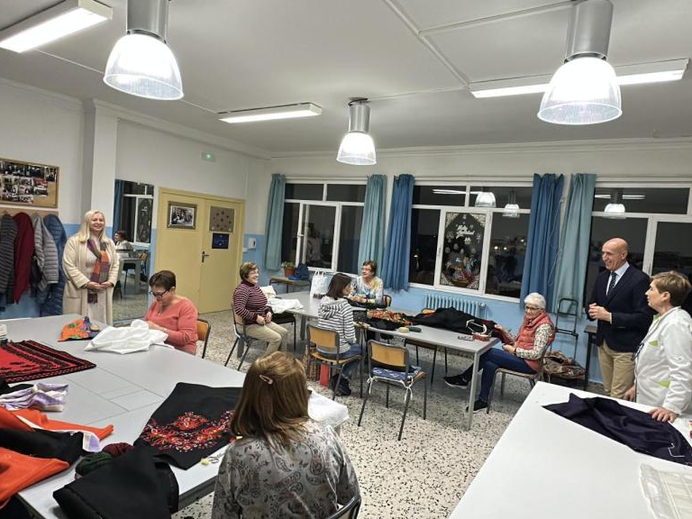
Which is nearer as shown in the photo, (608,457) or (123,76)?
(608,457)

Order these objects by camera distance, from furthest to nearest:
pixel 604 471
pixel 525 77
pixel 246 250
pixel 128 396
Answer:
pixel 246 250 → pixel 525 77 → pixel 128 396 → pixel 604 471

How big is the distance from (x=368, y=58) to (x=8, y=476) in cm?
308

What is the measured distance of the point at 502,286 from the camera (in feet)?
18.9

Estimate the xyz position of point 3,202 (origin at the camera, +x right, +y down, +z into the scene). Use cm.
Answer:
(-377, -63, 497)

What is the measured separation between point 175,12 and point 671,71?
10.8 ft

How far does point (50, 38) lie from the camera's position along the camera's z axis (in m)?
3.20

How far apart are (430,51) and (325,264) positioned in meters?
4.93

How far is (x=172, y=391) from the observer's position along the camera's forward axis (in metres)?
2.13

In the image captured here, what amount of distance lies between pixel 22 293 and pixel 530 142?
628 centimetres

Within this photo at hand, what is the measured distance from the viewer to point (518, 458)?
1.66 metres

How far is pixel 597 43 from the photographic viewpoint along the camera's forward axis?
204 centimetres

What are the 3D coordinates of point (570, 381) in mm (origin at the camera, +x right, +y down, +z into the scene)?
(2536, 1373, 4648)

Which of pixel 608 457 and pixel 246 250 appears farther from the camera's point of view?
pixel 246 250

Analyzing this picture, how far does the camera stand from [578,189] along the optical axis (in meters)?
4.98

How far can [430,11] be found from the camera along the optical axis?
8.03 feet

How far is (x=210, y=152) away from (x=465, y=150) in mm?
4112

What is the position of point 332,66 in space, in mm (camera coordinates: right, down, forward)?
(-102, -1546, 3430)

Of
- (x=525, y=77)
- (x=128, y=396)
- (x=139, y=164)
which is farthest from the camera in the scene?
(x=139, y=164)

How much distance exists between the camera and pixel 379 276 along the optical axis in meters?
6.60

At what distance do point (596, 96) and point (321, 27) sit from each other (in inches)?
69.6

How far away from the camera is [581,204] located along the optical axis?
16.3ft

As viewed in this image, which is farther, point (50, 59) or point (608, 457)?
point (50, 59)
